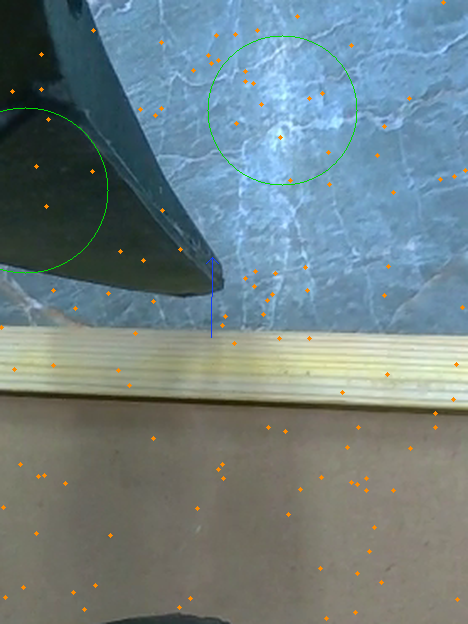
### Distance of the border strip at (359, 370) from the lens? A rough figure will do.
16 cm

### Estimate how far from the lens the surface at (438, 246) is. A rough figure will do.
17 cm

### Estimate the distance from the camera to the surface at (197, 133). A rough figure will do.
19 cm

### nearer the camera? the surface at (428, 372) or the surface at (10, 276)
The surface at (428, 372)

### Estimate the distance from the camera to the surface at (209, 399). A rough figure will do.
17 cm

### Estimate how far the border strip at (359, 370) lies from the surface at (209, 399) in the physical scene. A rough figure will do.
4 cm

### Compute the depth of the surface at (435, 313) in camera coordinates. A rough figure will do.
17 cm

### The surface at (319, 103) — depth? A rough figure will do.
19 cm

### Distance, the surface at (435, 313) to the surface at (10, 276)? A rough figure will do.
11 cm

